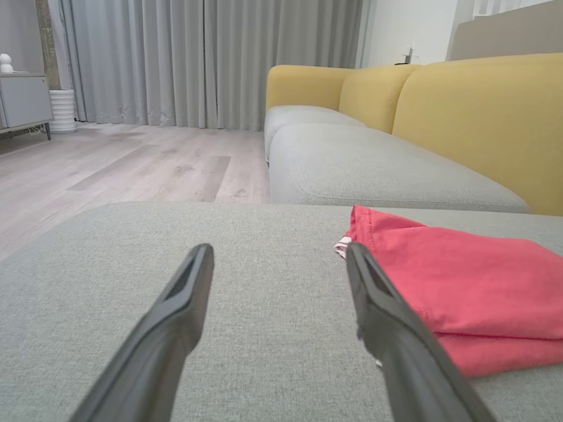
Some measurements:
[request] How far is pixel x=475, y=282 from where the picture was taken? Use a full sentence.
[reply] Measured from the camera, pixel x=475, y=282 is 1 foot away.
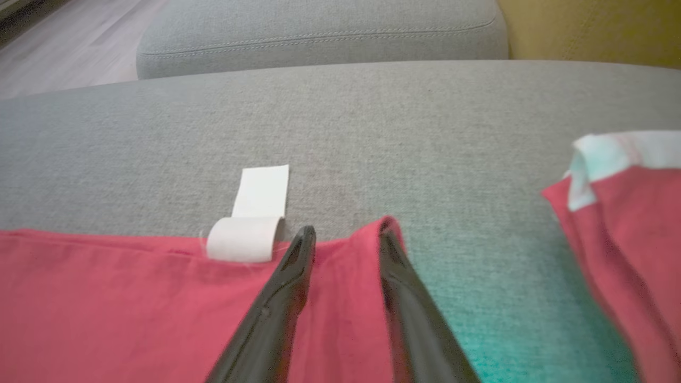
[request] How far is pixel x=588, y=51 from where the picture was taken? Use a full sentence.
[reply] Measured from the camera, pixel x=588, y=51 is 1 foot away.
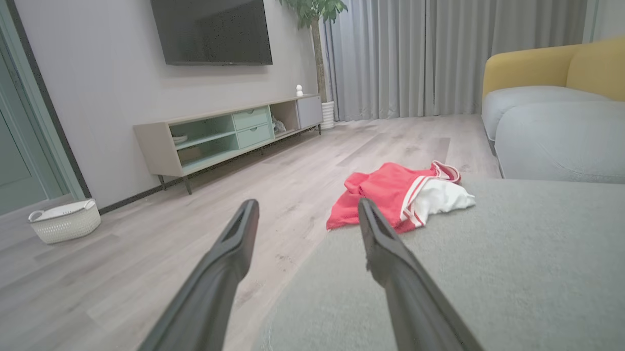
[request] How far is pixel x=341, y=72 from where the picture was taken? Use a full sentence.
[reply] Measured from the camera, pixel x=341, y=72 is 13 feet away.
